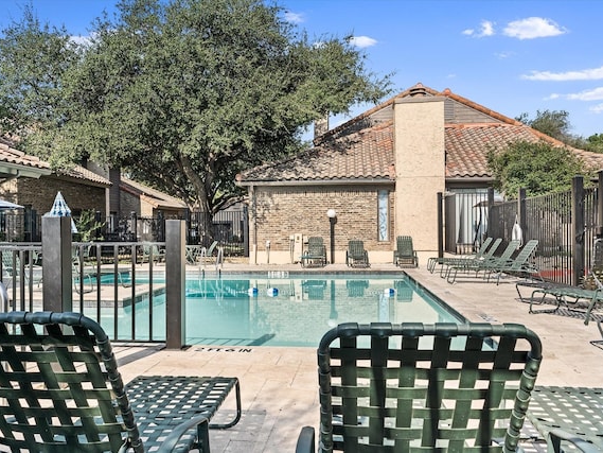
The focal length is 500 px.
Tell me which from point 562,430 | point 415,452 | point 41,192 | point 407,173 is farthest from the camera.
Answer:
point 41,192

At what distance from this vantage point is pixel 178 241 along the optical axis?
15.0 ft

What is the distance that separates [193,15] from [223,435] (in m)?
17.3

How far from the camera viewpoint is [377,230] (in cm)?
1756

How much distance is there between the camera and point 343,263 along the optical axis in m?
17.4

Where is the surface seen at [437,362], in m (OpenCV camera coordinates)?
(0.40, 0.40, 1.46)

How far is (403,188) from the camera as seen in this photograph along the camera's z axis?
17.2 meters

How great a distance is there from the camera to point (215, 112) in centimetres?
1680

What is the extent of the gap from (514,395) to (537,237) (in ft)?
34.9

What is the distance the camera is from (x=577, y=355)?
466 cm

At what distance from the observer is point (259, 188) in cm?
1792

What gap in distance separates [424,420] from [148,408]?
1307 mm

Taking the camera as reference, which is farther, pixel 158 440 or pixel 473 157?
pixel 473 157

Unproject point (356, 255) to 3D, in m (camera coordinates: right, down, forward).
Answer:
(1.77, 0.92, 16.02)

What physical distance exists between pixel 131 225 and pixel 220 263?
9767mm

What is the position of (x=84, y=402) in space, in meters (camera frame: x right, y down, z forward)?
(-0.70, 0.57, 1.61)

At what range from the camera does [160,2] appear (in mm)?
18564

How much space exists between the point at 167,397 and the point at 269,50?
1817 centimetres

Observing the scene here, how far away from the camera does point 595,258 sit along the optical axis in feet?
23.2

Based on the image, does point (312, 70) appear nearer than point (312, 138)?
Yes

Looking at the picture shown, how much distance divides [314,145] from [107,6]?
9.84 metres

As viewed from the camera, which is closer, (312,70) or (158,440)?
(158,440)

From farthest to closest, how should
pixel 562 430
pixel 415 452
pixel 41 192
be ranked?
1. pixel 41 192
2. pixel 562 430
3. pixel 415 452
